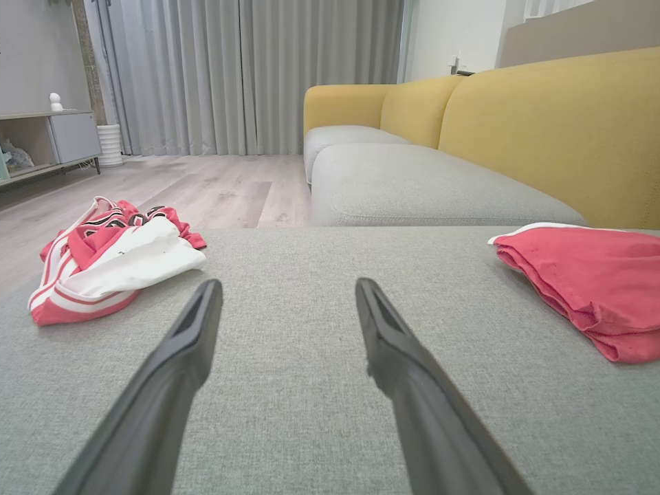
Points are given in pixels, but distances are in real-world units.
The distance from the spot at (627,25) to the spot at (450,98) is 65 cm.
The spot at (39,229) is at a depth of 145 cm.
The nearer to the camera, of the spot at (130,284) and the spot at (103,136), is the spot at (130,284).
As the crow flies, the spot at (103,136) to the spot at (39,229) is 169 cm.
Between the spot at (627,25) and the spot at (341,73), the object deeper in the scene is the spot at (341,73).
Looking through the camera, the spot at (200,130) is about 358 cm away.
Relative to the camera, the spot at (450,98) sits at a depth of 165 cm.
The distance separating the spot at (200,130) and the spot at (341,73) is roughly 161 cm.
